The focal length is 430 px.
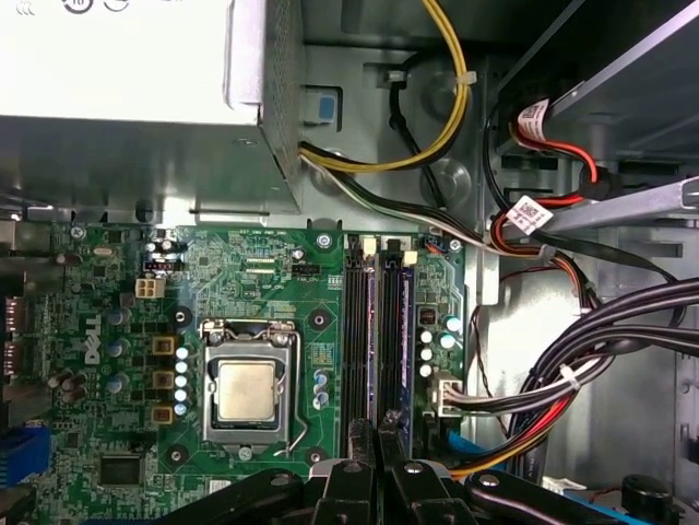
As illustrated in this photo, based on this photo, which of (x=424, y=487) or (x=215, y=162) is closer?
(x=424, y=487)

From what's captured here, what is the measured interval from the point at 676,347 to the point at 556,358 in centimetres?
4.6

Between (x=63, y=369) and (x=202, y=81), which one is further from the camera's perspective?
(x=63, y=369)

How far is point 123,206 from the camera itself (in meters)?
0.228

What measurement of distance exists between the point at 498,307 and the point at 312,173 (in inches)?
5.30

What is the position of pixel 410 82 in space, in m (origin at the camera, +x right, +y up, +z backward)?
(0.036, 0.109, -0.253)

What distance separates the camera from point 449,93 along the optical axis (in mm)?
255

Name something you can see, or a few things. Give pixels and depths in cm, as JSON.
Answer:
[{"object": "green motherboard", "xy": [262, 284], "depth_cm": 23.7}, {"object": "upright dark blue-green ram strip", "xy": [391, 328], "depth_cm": 23.0}]

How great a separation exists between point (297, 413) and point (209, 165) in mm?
150

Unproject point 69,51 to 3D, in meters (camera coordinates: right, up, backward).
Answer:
(-0.061, 0.048, -0.094)

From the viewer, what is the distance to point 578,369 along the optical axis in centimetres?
18.8

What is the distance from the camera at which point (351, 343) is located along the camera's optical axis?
23.4 cm

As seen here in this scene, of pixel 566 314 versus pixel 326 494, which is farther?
pixel 566 314

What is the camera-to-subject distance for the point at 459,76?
17.7 centimetres

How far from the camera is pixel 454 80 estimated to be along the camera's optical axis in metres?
0.255

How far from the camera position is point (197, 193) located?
186 mm

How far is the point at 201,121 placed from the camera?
0.096 m

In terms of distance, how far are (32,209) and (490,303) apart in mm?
258
